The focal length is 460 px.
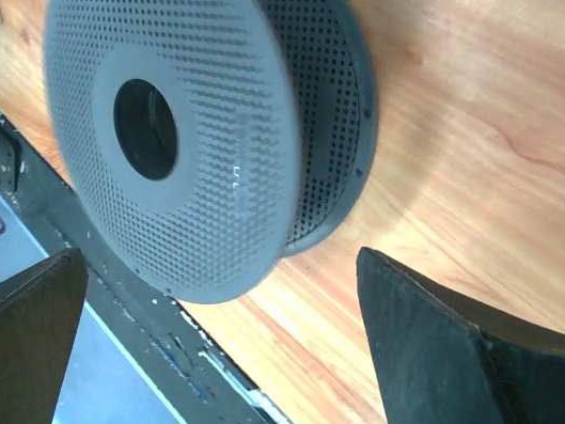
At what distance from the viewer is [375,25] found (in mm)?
216

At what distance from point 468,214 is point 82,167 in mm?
223

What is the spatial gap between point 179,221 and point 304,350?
13.4cm

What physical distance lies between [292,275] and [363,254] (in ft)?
0.510

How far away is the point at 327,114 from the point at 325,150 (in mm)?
18

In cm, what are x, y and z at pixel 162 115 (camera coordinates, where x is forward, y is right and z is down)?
(26.5, -7.1, -5.7)

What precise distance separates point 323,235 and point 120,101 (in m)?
0.136

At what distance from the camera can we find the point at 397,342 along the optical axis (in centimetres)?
11.8

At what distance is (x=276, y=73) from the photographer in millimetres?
174

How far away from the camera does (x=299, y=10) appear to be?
0.225 m

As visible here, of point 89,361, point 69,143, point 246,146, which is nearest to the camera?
point 246,146

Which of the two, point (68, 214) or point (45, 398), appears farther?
point (68, 214)

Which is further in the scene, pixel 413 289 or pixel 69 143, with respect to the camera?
pixel 69 143

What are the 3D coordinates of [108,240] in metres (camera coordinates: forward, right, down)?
(0.289, -0.114, 0.019)

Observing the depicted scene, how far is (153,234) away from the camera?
0.841 feet

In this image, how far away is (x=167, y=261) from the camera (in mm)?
255

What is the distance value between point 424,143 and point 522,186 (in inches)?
1.71

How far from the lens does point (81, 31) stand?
23.9cm

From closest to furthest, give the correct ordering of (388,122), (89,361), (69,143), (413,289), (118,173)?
(413,289), (388,122), (118,173), (69,143), (89,361)

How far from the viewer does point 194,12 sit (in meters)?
0.189

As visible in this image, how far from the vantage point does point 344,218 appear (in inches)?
10.25

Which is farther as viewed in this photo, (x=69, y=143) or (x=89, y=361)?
(x=89, y=361)

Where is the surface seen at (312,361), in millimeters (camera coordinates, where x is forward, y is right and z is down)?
(312, 19, 100)
